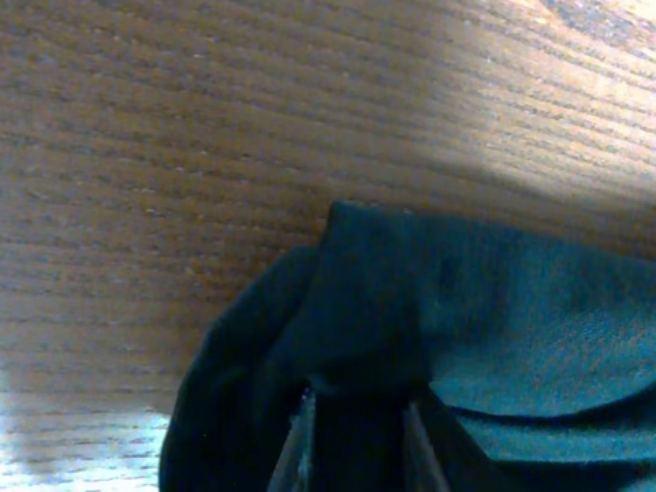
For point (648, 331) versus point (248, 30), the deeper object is point (648, 331).
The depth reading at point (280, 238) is 3.5 inches.
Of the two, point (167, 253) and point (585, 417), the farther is point (585, 417).
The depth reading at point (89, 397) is 3.4 inches.
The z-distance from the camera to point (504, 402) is 4.1 inches.
